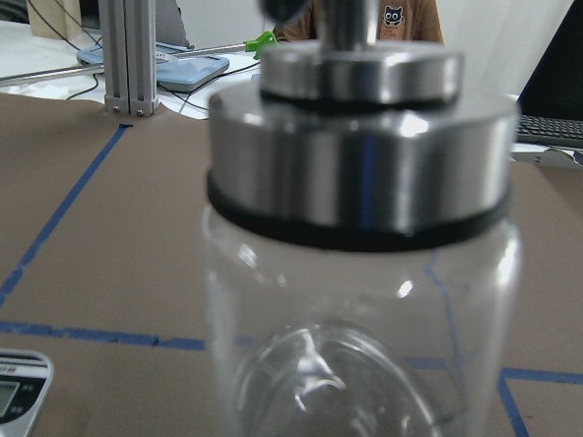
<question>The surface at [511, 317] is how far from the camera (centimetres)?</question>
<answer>41.9 centimetres</answer>
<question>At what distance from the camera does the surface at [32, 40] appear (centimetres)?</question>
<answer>112.9 centimetres</answer>
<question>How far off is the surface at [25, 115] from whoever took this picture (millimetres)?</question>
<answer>601 millimetres</answer>
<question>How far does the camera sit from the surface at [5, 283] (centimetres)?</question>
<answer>36.8 centimetres</answer>
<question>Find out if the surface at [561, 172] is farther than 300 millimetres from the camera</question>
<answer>yes</answer>
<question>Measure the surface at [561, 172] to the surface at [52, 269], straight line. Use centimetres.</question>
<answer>69.6 centimetres</answer>
